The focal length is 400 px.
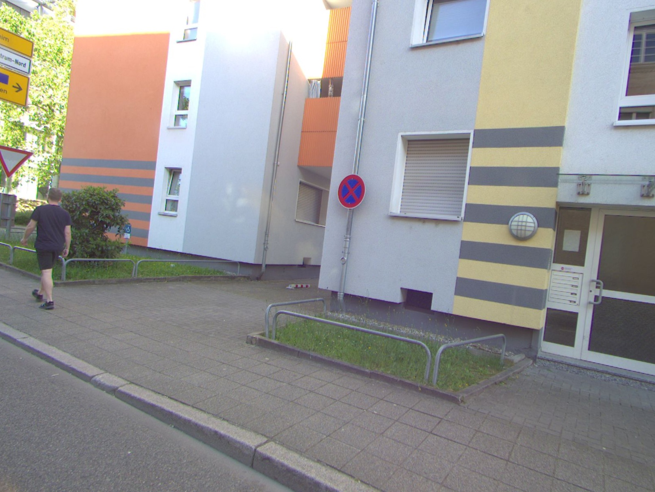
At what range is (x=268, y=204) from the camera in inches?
483

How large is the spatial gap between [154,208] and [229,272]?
12.5 feet

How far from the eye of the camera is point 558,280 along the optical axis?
579 centimetres

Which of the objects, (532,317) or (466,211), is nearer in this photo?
(532,317)

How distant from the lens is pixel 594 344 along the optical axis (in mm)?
5463

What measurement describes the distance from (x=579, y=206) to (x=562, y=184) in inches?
18.6

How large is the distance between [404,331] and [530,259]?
86.8 inches

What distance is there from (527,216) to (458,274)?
1292 millimetres

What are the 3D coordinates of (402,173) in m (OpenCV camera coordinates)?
(1.33, -1.23, 7.07)

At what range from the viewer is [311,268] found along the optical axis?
15.2 meters

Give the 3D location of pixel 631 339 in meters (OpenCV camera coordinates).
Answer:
(4.14, 1.22, 5.21)

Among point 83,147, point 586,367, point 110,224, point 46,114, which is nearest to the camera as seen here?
point 586,367

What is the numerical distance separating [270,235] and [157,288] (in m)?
4.08

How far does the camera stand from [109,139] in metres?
15.5

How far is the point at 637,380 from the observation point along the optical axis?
4.90 m

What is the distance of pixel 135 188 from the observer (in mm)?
14628

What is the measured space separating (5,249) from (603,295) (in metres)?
13.5

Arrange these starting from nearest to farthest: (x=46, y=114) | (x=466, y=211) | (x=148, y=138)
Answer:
(x=466, y=211) → (x=148, y=138) → (x=46, y=114)

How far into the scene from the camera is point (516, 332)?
5.80 meters

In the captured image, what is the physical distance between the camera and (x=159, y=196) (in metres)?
14.1

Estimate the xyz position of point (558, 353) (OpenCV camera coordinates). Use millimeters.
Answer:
(3421, 1528, 5722)

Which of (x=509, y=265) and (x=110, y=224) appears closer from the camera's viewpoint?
(x=509, y=265)

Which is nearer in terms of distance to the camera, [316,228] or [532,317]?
[532,317]
